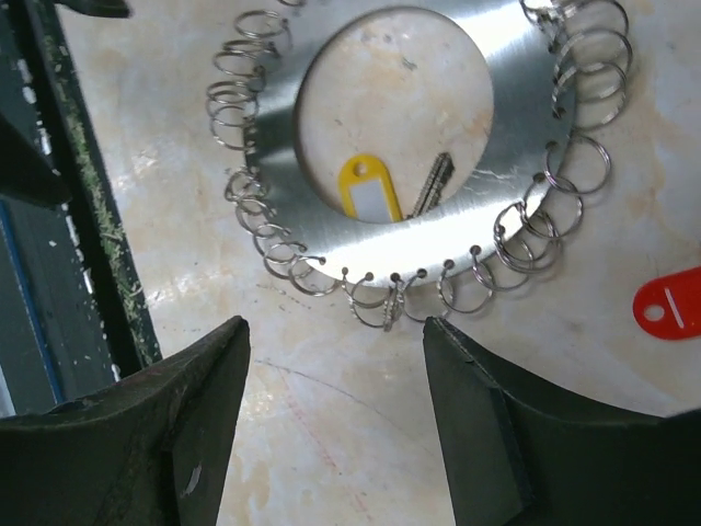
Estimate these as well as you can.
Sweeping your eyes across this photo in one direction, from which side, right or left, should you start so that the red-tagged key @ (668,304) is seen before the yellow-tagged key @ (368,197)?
right
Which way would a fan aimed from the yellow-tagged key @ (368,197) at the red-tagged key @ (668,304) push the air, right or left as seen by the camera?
right
